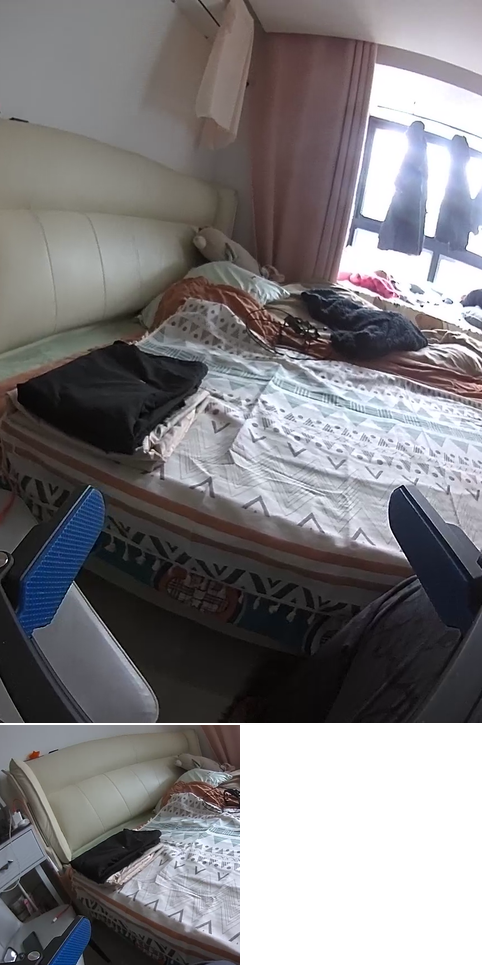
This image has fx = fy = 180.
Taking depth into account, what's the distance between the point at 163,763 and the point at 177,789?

I'd say 38 cm.

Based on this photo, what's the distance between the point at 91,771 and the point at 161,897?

Best guess: 96 cm.

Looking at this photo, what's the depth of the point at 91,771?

Looks like 113 cm.

